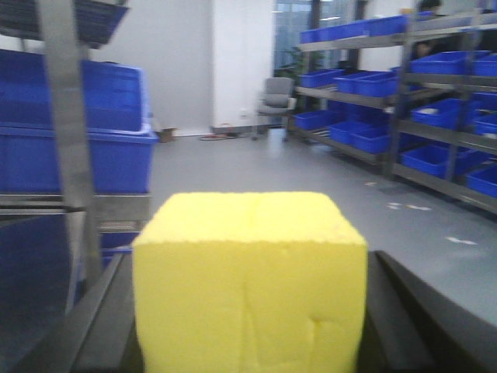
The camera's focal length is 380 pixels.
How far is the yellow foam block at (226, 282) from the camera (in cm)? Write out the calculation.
Real span ~ 4.8 cm
Endpoints: (133, 282), (366, 282)
Span in pixels = 366 - 133 = 233 px
Depth = focal length * real span / span in pixels = 380 * 4.8 / 233 = 7.8 cm
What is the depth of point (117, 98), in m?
1.257
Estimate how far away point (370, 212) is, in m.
2.808
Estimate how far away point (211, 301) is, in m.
0.077
